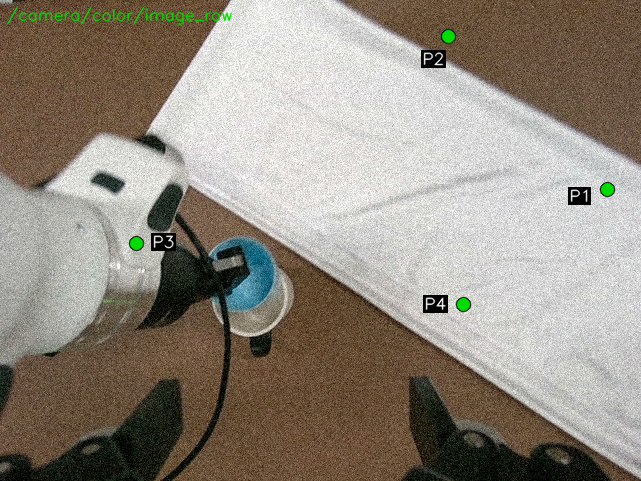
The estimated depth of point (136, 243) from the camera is 218 mm.
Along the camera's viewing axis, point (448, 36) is 575 mm out.
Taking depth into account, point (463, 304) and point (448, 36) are 395 mm apart.
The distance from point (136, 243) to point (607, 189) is 595 mm.
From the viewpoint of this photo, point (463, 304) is 530 mm away.
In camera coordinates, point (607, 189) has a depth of 533 mm.
